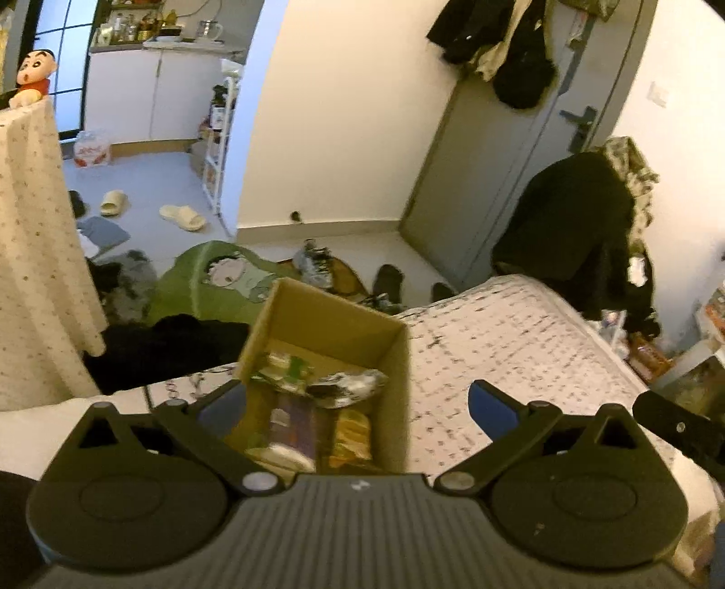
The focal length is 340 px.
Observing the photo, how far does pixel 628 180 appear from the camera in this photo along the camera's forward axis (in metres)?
0.662

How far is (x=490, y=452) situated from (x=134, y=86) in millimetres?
2377

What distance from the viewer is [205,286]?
1.073m

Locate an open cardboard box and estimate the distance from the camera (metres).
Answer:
(354, 326), 0.379 metres

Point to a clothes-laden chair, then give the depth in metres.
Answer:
(576, 236), 0.665 metres

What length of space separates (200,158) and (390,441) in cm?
183.9

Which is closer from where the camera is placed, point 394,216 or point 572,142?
point 572,142

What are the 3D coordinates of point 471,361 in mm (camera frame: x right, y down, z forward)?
(173, 92, 498)

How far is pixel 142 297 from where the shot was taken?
927 mm

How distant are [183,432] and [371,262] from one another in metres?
1.459

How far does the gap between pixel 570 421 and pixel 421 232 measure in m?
1.707

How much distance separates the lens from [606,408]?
0.253 ft

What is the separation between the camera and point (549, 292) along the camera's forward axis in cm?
74.2

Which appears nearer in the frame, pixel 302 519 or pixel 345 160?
pixel 302 519

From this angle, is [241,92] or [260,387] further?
[241,92]

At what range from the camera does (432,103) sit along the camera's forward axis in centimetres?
136.2

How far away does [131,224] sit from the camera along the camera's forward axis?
1181mm

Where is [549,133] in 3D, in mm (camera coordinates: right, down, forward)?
(757, -671, 1068)

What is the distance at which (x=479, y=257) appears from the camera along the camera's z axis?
147.1 cm

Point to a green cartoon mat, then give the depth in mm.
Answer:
[217,281], 1109 mm
